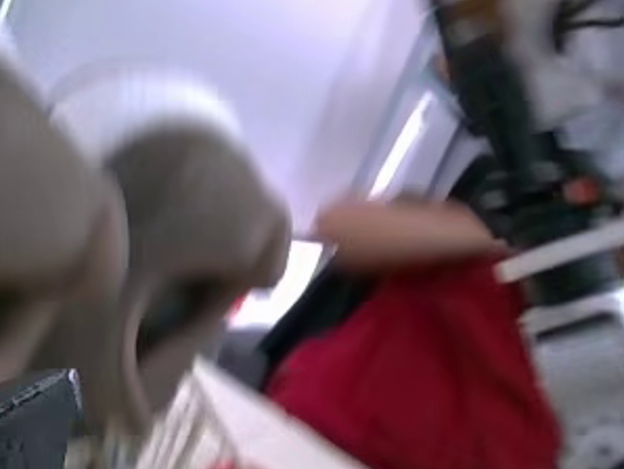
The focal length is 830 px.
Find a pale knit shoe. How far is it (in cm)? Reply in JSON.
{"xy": [208, 231], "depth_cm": 26.4}
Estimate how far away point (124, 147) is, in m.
0.280
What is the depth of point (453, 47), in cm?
37.6
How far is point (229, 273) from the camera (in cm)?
26.9
